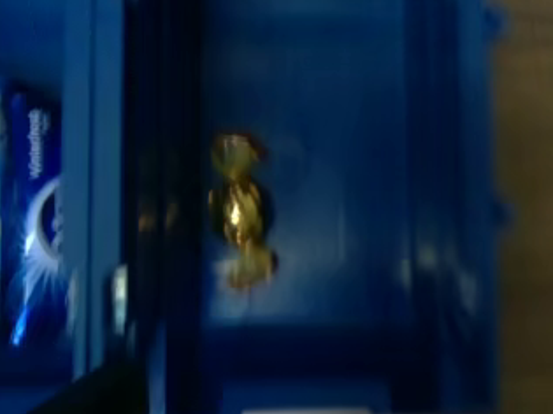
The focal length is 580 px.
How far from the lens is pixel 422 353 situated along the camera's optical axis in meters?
0.206

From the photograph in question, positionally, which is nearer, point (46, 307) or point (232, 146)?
point (46, 307)

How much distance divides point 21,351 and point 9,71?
0.342ft

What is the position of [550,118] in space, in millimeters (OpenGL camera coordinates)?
(110, 36, -218)

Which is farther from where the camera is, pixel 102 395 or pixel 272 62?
pixel 272 62

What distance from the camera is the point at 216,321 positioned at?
22.1 cm

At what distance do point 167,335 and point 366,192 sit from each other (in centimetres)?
9.1

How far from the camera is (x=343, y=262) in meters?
0.220

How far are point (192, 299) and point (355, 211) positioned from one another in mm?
68

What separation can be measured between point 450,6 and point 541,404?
156 mm

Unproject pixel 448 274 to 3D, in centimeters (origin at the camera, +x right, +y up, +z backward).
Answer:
(5.0, -2.0, -16.3)

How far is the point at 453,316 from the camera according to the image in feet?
0.513

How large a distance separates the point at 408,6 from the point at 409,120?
0.152 feet

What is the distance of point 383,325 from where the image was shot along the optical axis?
217 mm

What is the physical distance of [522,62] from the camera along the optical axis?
8.66 inches

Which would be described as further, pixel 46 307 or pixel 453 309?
pixel 46 307

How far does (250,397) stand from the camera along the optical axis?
193 millimetres

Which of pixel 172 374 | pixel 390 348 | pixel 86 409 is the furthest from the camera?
pixel 390 348

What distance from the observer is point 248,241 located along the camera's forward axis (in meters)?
0.217

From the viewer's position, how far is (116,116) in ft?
0.486

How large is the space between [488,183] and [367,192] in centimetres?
8.3

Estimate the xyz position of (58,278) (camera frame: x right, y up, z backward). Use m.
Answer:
(-0.068, -0.022, -0.196)

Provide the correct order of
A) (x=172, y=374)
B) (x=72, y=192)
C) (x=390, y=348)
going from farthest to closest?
(x=390, y=348)
(x=172, y=374)
(x=72, y=192)
